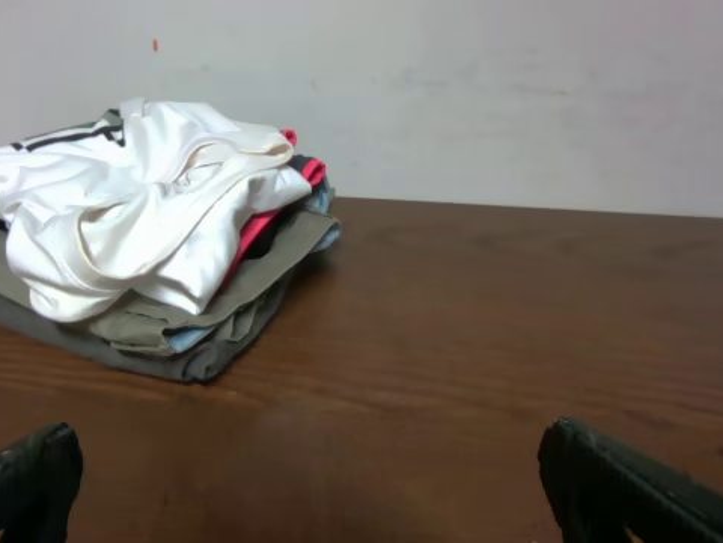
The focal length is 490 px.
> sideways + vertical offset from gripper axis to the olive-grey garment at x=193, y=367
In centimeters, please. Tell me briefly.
You'd move 8 cm left and 12 cm down.
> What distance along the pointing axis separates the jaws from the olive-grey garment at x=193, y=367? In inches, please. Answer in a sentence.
The forward offset of the olive-grey garment at x=193, y=367 from the gripper's fingertips along the gripper's axis is 7 in.
